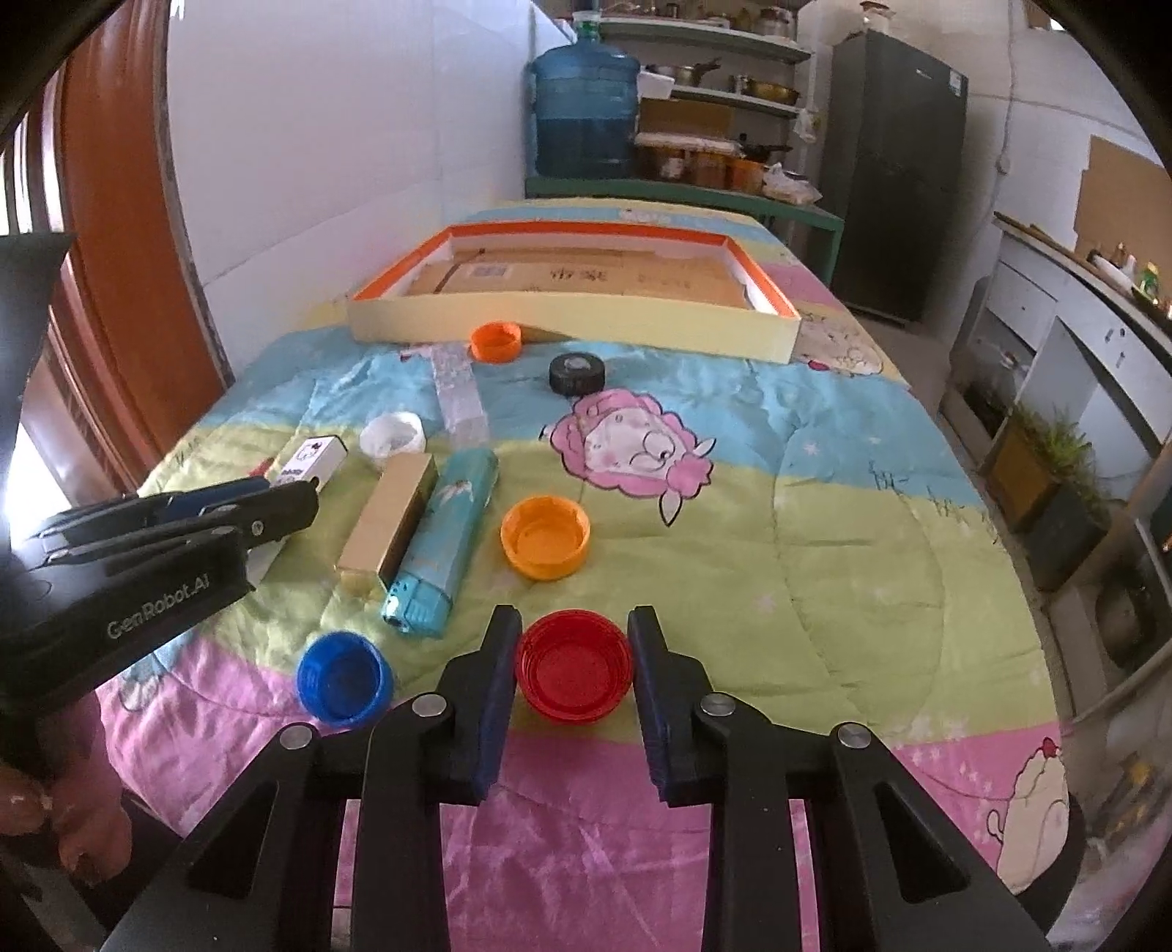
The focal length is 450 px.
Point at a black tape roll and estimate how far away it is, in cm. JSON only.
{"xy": [577, 372], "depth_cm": 22.5}
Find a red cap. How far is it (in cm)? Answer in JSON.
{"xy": [576, 667], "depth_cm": 10.7}
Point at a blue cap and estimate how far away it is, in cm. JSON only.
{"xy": [343, 678], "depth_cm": 12.3}
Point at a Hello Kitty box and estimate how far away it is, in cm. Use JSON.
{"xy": [312, 458], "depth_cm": 16.9}
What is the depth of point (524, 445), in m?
0.202
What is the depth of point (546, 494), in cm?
18.1
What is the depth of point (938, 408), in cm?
120.8
